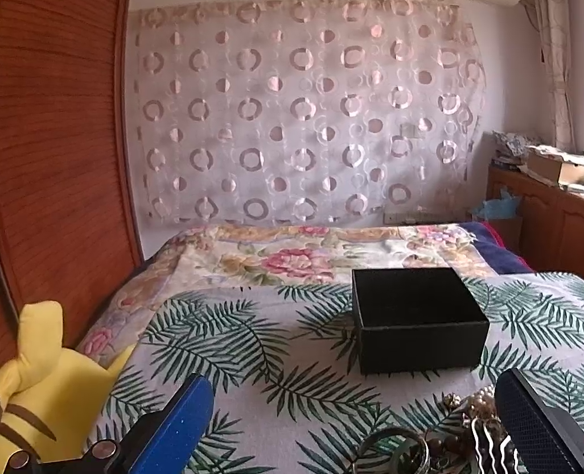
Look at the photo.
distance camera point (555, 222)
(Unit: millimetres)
1446 millimetres.
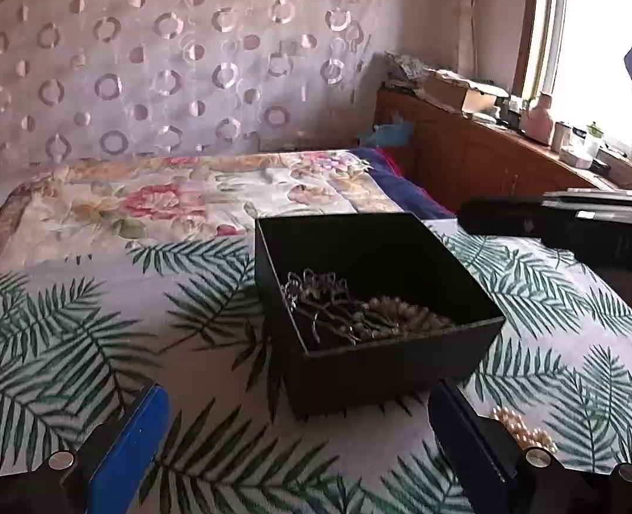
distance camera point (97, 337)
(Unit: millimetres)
212 millimetres.
